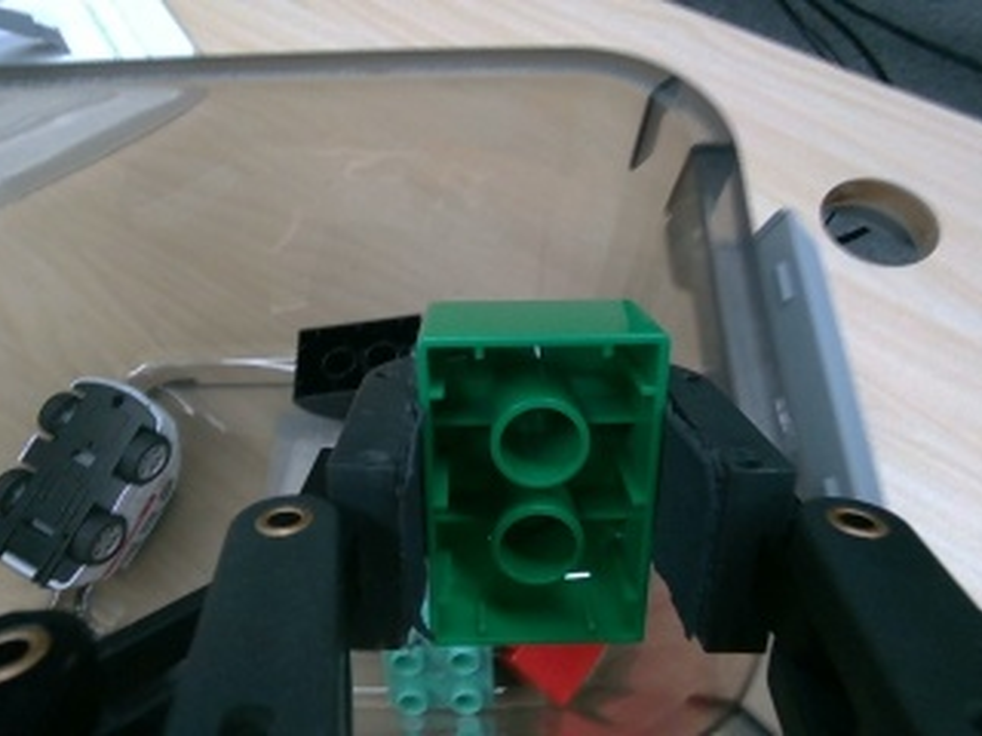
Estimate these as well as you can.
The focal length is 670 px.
Prompt: In standard pixel coordinates, does the small toy car at 75,504 have a larger x-coordinate than the green building brick at 535,516?
Response: No.

Prompt: Which of the small blue plastic building brick at 437,676 or the small toy car at 75,504 would a wiper moving downward from the image's top border reach sooner?
Response: The small toy car.

Prompt: Sweeping the small toy car at 75,504 closer to the small blue plastic building brick at 437,676: fingers go on which side of the small toy car at 75,504, left or right, in the camera view?
Response: Left.

Prompt: If you moved straight from the lens to each object at the same pace, which trip, to the small toy car at 75,504 or the green building brick at 535,516, would be quicker?
Response: The green building brick.

Prompt: In a depth map where nearer surfaces are rendered brighter, which of the small toy car at 75,504 or the green building brick at 535,516 would appear darker?
Response: The small toy car.

